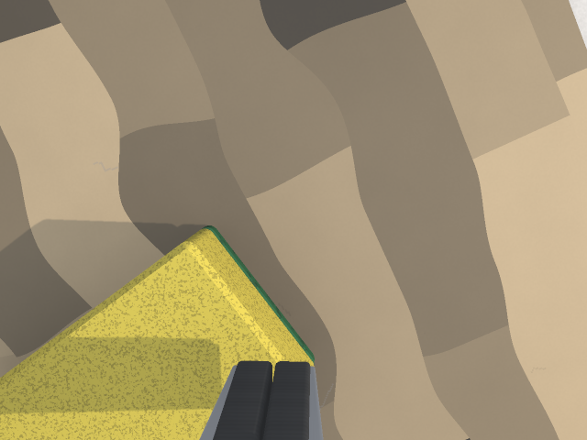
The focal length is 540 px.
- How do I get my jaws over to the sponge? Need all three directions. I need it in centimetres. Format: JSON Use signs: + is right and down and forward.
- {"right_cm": -4.1, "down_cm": -0.5, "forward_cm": 1.7}
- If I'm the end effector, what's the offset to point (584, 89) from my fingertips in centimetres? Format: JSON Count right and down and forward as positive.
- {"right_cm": 10.2, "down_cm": -8.5, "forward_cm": 4.8}
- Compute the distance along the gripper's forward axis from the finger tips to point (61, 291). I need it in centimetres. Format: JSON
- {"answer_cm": 5.1}
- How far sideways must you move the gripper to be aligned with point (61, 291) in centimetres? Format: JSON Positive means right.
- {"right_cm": -8.0}
